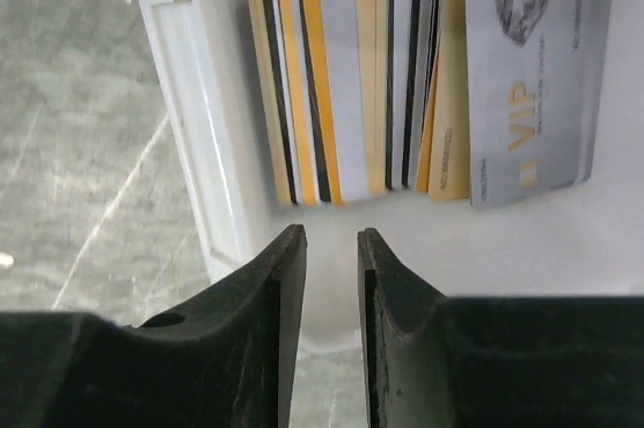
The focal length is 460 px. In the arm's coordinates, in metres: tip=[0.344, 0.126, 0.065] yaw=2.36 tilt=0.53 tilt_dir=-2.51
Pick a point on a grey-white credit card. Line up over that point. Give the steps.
Grey-white credit card: at (538, 28)
Spot straight below the gripper: (333, 187)
Error right in the picture ~ 0.076 m
Error up in the picture ~ 0.063 m
Picture right, in the arm's axes = (cos(yaw), sin(yaw)) = (cos(2.36), sin(2.36)) = (-0.710, 0.704)
Picture up, in the arm's axes = (-sin(yaw), cos(yaw)) = (-0.704, -0.710)
Move = error right * picture right + error up * picture up = 0.076 * (-0.710, 0.704) + 0.063 * (-0.704, -0.710) = (-0.098, 0.009) m
Target = tip + move = (0.344, 0.126) + (-0.098, 0.009) = (0.246, 0.135) m
Distance to move = sqrt((-0.098)**2 + 0.009**2) = 0.098 m
Lined up already (within 0.02 m)? 0.098 >= 0.02, so no
